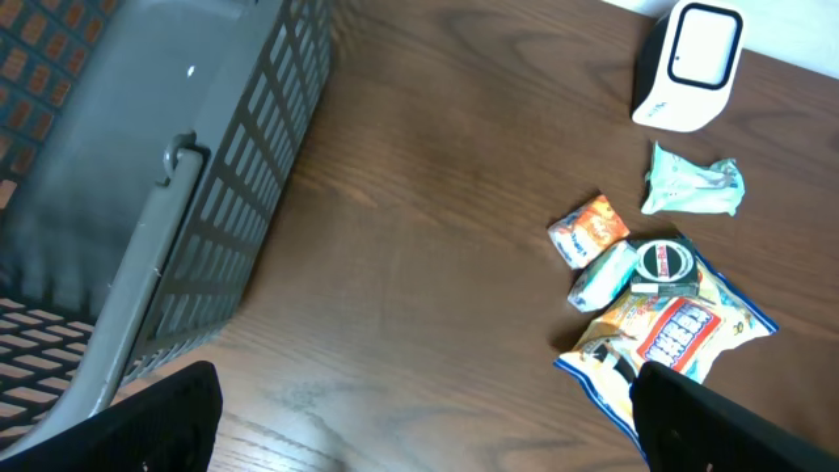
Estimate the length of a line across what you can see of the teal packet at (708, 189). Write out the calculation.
Actual size ≈ 11.3 cm
Opposite edges: (646, 177), (742, 197)
Apparent size = √((742 - 646)² + (197 - 177)²) = 98 px
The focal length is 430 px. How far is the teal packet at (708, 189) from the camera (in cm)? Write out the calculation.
Distance = focal length · actual size / apparent size = 430 · 11.3 / 98 = 49.6 cm
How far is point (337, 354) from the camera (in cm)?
44.2
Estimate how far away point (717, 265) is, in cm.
50.0
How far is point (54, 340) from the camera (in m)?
0.34
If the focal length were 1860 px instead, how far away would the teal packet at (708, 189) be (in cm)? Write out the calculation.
Distance = focal length · actual size / apparent size = 1860 · 11.3 / 98 = 214.5 cm
